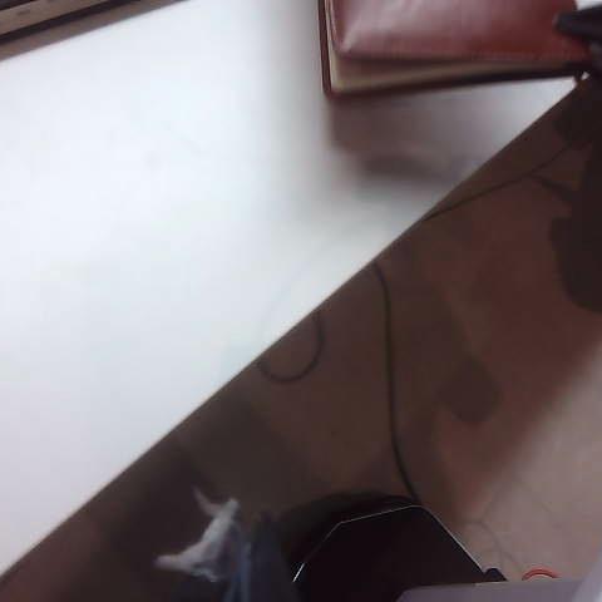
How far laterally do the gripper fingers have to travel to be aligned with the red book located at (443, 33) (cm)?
Right 8.5 cm
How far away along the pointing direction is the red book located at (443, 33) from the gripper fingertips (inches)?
11.2 in
